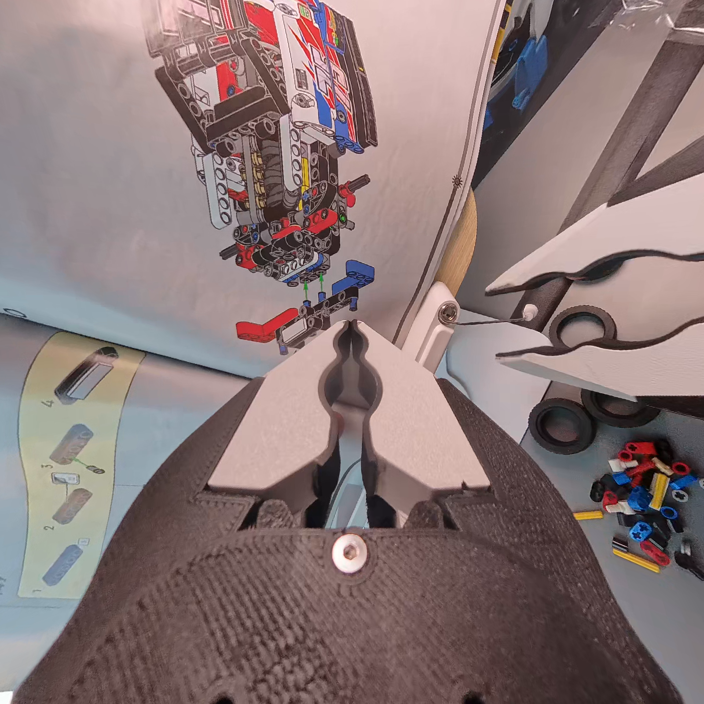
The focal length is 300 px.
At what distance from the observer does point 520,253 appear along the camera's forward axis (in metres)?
0.287

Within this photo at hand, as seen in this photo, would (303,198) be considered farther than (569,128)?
No

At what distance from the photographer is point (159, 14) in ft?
0.343

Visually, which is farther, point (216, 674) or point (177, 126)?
point (177, 126)

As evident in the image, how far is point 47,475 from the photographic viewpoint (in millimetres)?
127

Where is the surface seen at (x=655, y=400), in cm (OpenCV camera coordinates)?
(11.3, 1.8, 10.9)

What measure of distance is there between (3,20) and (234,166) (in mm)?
70

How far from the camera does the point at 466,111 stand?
15.7 cm

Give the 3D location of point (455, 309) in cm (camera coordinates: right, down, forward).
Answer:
(5.4, -2.2, 15.4)

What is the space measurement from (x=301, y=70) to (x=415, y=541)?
6.77 inches

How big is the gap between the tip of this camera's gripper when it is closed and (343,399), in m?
0.040

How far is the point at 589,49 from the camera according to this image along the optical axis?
0.878ft

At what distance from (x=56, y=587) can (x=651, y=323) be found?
403mm

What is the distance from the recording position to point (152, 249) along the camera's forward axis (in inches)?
4.27

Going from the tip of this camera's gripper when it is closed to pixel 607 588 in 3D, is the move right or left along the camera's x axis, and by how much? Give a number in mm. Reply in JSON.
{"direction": "right", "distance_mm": 43}

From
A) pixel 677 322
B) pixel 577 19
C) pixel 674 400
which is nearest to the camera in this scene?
pixel 674 400

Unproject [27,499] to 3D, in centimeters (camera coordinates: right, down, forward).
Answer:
(-14.3, 6.5, 13.1)

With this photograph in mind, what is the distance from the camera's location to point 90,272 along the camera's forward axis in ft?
0.345

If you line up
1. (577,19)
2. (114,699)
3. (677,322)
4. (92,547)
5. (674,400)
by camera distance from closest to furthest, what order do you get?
(114,699) < (674,400) < (92,547) < (677,322) < (577,19)

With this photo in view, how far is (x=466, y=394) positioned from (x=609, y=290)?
14.5 centimetres

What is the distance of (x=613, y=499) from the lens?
21.5 centimetres

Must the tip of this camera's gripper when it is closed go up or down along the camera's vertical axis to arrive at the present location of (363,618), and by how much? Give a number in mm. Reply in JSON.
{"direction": "down", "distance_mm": 53}

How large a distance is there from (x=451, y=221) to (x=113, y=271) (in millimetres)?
152

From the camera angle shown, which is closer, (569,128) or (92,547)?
(92,547)

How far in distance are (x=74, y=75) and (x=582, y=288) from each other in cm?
32.5

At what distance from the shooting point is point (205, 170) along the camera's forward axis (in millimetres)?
111

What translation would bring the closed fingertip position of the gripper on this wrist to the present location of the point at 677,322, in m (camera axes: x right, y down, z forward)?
(0.229, -0.007, 0.056)
